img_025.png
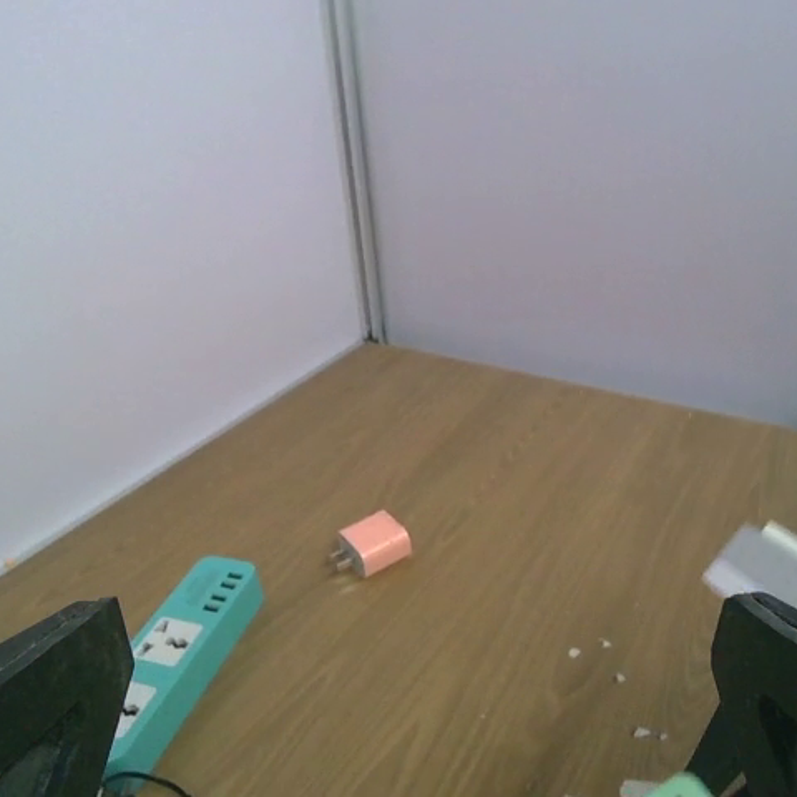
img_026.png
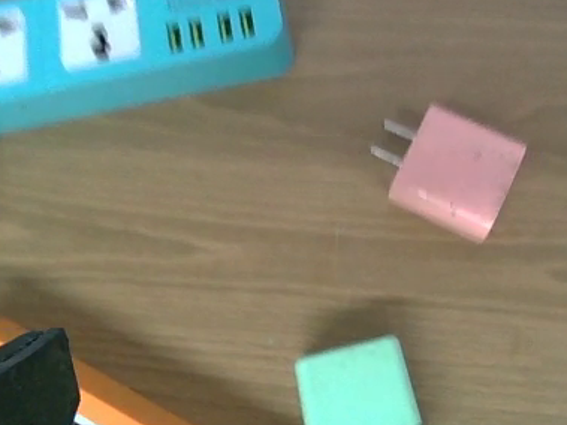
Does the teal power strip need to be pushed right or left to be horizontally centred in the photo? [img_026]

Right.

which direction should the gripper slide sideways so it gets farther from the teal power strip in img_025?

Right.

